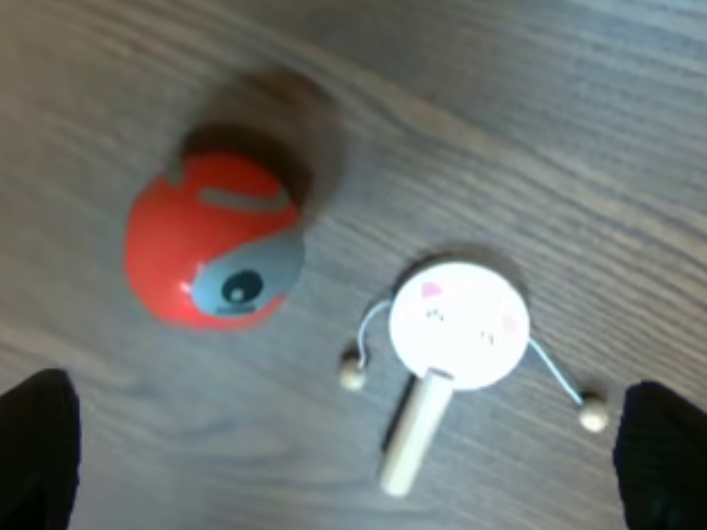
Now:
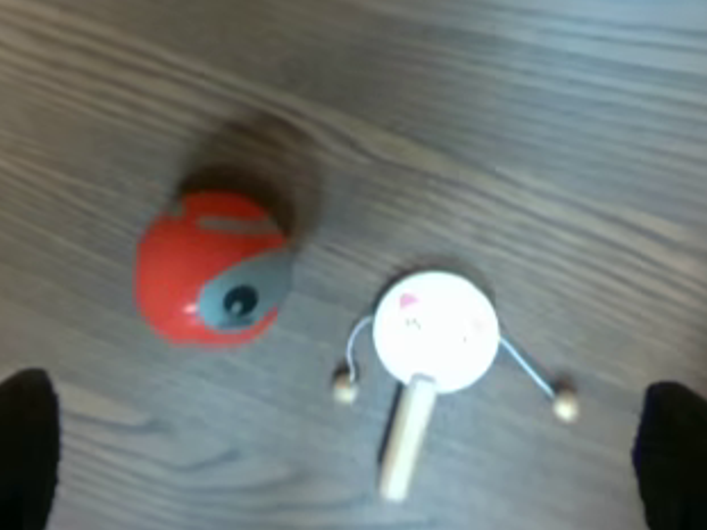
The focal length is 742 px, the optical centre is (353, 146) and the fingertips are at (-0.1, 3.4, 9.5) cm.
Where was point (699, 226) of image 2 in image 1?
out of view
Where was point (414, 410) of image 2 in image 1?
[427, 406]
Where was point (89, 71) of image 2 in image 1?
[88, 3]
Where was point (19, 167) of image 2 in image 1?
[6, 104]
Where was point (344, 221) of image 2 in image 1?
[367, 196]
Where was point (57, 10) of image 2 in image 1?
out of view
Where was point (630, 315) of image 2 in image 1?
[679, 327]
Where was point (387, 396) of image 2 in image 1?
[398, 386]
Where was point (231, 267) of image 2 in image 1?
[234, 249]
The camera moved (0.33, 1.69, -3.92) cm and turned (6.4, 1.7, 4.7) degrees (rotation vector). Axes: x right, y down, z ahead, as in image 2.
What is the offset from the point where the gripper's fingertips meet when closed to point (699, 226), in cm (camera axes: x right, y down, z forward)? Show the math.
Match in image 1: out of view, so can't triangulate
Estimated depth ≈ 28.9 cm
Right of the camera = (x - centre x) · depth / focal length = (699 - 353) · 28.9 / 742 = 13.5 cm
Down from the camera = (y - centre y) · depth / focal length = (226 - 146) · 28.9 / 742 = 3.1 cm
From the fingertips = (right, down, depth) - fingertips = (13.5, 3.1, 28.9) - (-0.1, 3.4, 9.5) = (13.6, -0.3, 19.4) cm
Between the fingers? no
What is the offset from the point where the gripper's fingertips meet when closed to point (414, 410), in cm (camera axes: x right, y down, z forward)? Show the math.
Match in image 1: (427, 406)
Lens distortion: small
Without the rotation = (427, 406) rotated by (-6.4, -1.7, -4.7) degrees = (433, 496)
Parallax in y = 496 - 410 = 86 px
Pixels from centre = 496 - 146 = 350 px
Depth = (focal length · move down - pixels from centre · move ahead) / parallax = (742 · 1.69 - 350 · (-3.92)) / 86 = (1253.98 - (-1372)) / 86 = 2625.98 / 86 = 30.5 cm
Right of the camera = (x - centre x) · depth / focal length = (414 - 353) · 30.5 / 742 = 2.5 cm
Down from the camera = (y - centre y) · depth / focal length = (410 - 146) · 30.5 / 742 = 10.9 cm
From the fingertips = (right, down, depth) - fingertips = (2.5, 10.9, 30.5) - (-0.1, 3.4, 9.5) = (2.6, 7.5, 21.0) cm
Between the fingers? no
